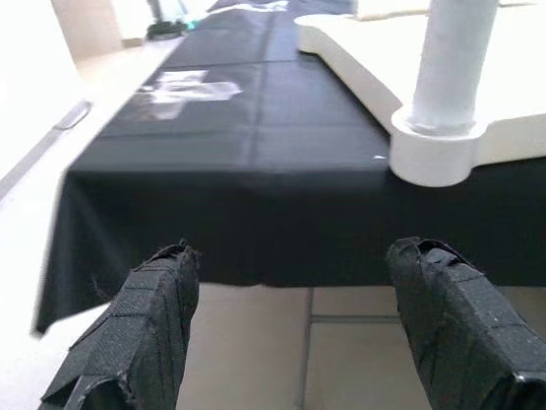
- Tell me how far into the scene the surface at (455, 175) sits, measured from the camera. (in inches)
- ~9.5 in
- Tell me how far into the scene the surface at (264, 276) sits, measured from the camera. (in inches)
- ~12.3 in
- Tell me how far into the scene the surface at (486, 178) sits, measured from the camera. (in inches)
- ~10.3 in
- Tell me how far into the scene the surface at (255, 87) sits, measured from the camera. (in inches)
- ~16.4 in
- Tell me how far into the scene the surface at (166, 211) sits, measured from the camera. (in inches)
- ~11.6 in
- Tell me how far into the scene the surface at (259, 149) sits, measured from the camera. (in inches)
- ~12.0 in
